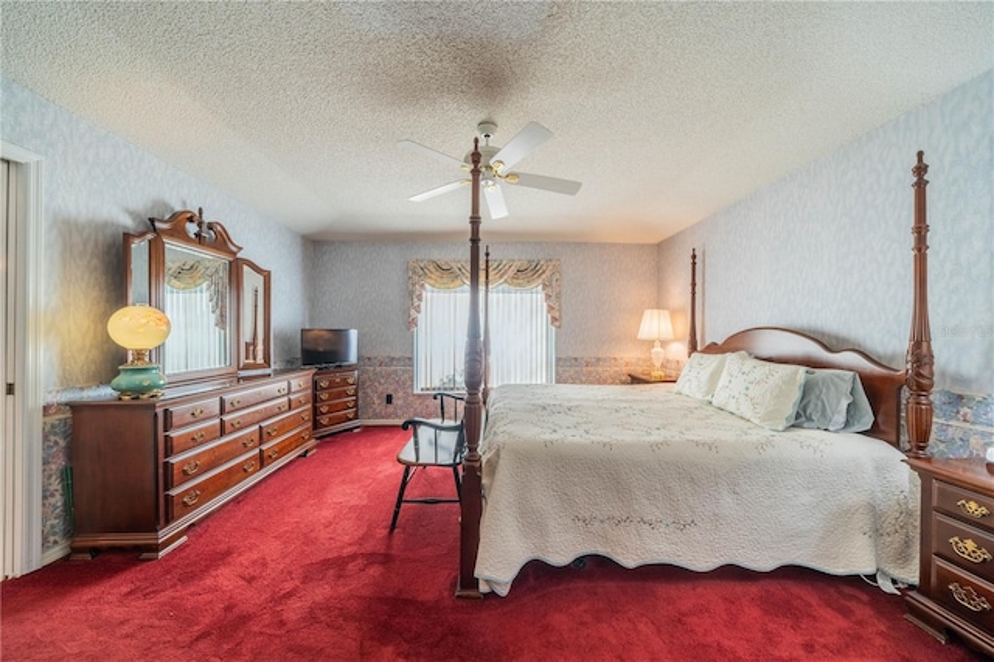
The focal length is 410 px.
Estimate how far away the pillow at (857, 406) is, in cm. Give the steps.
Endpoints: (857, 373), (847, 432)
Actual size ≈ 32.4 cm
Apparent size = √((857 - 847)² + (432 - 373)²) = 60 px
Depth = focal length × actual size / apparent size = 410 × 32.4 / 60 = 221.4 cm
